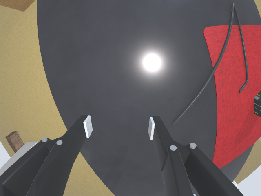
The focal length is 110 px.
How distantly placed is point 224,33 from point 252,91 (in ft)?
0.503

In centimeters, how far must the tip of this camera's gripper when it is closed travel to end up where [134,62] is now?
8.3

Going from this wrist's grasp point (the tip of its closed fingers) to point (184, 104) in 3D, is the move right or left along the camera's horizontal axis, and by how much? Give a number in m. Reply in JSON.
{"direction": "right", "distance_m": 0.096}

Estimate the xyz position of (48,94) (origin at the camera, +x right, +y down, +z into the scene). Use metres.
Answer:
(-0.869, -0.041, 0.953)

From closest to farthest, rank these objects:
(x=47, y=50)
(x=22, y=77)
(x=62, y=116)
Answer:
(x=47, y=50)
(x=62, y=116)
(x=22, y=77)

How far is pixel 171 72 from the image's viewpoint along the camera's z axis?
14.6cm

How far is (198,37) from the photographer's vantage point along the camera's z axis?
0.418ft

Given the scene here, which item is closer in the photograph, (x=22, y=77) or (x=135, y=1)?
(x=135, y=1)

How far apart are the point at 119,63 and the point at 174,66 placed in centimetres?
7.5

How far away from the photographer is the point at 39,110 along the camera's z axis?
3.343 ft

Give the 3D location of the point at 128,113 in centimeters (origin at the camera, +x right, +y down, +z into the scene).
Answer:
(-0.3, 2.3, 16.6)

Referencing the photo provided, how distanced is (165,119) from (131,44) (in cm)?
12.3

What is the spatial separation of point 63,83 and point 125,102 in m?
0.104

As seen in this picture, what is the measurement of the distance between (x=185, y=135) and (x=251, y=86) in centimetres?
19.8

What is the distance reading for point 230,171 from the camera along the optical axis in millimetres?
232

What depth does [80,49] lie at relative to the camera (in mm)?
140

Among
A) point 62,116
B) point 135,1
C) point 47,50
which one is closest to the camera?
point 135,1

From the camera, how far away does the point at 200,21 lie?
0.119 meters

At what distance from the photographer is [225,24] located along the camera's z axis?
113 mm

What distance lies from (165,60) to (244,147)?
0.383 meters

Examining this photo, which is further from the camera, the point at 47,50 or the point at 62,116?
the point at 62,116

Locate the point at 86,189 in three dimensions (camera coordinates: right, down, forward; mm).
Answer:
(-843, 1761, 1509)

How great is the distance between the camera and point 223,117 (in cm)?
16.3

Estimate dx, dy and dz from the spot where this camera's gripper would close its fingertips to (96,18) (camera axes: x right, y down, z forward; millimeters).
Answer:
(-37, -140, 14)

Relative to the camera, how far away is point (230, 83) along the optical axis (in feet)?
0.469
